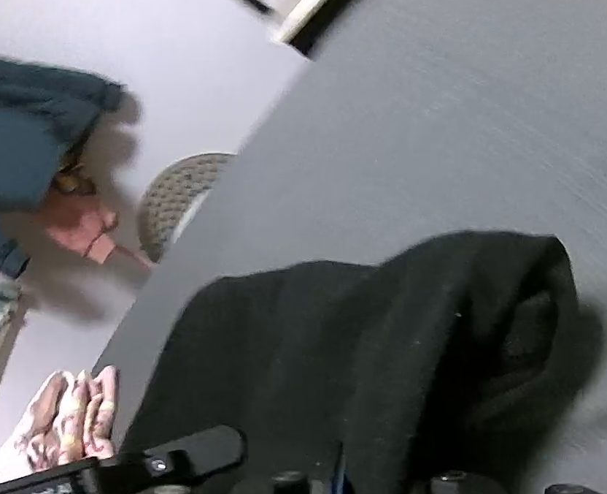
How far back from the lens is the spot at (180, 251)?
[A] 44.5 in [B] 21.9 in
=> B
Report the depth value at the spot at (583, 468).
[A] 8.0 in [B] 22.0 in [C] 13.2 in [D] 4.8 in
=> D
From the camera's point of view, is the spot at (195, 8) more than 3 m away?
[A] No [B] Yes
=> A
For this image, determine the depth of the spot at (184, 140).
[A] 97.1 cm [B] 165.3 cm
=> B
